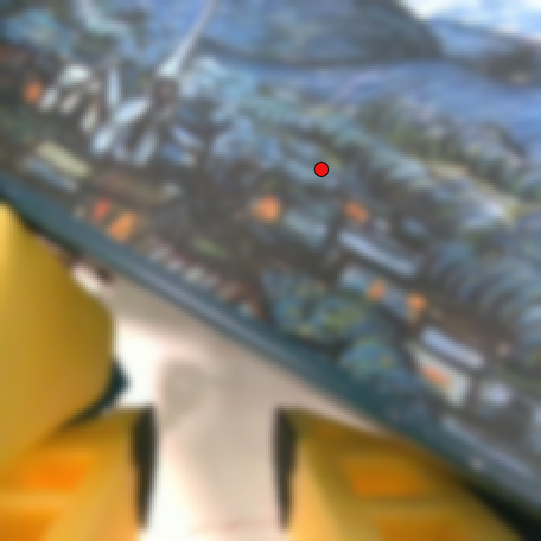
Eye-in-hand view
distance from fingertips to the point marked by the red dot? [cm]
6 centimetres

